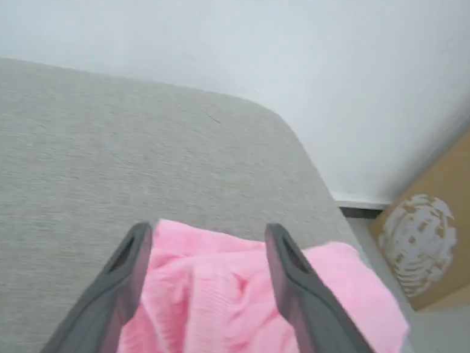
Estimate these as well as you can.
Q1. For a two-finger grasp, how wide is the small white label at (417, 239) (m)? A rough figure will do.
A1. I'd put it at 0.19 m.

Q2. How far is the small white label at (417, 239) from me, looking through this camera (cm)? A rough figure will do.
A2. It's 74 cm away.

